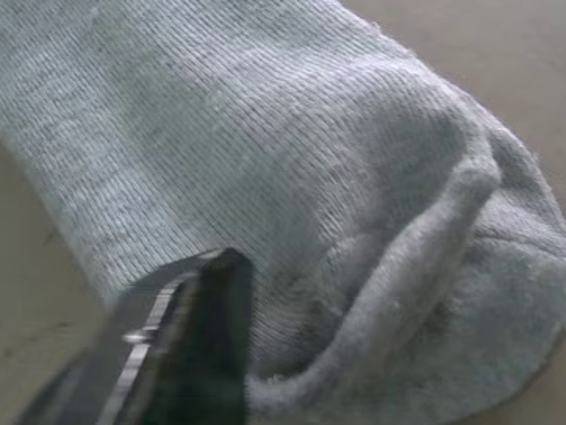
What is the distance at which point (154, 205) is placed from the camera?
5.40 inches

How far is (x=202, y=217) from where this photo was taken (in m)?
0.13

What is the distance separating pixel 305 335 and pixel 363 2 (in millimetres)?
76

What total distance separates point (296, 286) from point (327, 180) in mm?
20

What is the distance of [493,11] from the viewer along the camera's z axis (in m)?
0.13

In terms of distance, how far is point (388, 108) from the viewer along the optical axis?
0.382ft

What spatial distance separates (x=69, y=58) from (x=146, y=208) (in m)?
0.05

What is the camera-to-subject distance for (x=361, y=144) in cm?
11.3

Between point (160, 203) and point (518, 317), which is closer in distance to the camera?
point (518, 317)

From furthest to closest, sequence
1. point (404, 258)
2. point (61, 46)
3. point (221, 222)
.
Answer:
point (61, 46) → point (221, 222) → point (404, 258)

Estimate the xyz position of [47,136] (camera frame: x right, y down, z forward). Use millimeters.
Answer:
(-57, -19, 157)

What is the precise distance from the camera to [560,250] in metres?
0.10

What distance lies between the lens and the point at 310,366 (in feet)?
0.33

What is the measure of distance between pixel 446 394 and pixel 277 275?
3.6 cm

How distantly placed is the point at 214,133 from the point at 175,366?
72mm

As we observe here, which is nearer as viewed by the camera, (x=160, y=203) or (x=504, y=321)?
(x=504, y=321)

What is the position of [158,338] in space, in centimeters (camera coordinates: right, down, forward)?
(-1.4, 1.4, 7.1)

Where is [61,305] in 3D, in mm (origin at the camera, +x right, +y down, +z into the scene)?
(-45, 19, 132)

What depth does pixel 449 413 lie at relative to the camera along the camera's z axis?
0.10 metres

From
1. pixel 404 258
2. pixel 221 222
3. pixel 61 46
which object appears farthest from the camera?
pixel 61 46

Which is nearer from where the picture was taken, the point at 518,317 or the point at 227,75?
the point at 518,317

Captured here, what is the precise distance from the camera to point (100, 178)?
0.479 feet

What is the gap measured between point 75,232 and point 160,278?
0.06 m
